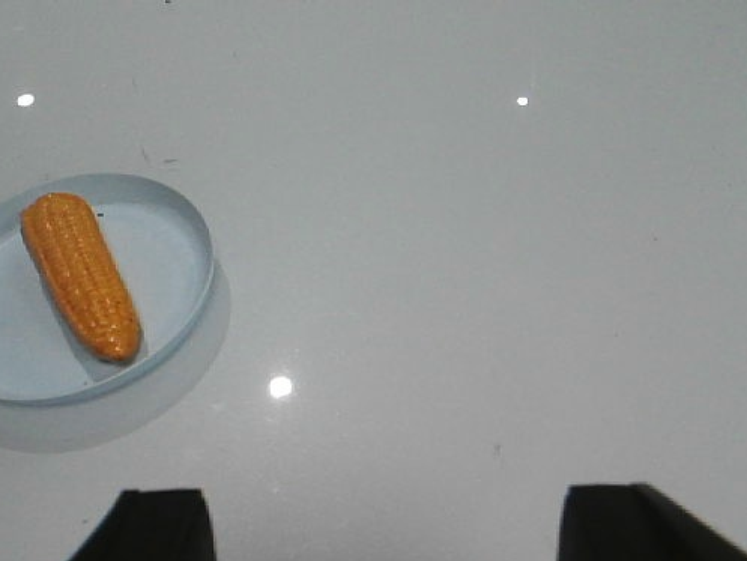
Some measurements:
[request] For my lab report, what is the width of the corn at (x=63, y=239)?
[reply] Best guess: 3.8 cm.
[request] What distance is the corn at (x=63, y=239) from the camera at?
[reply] That's 45.4 cm.
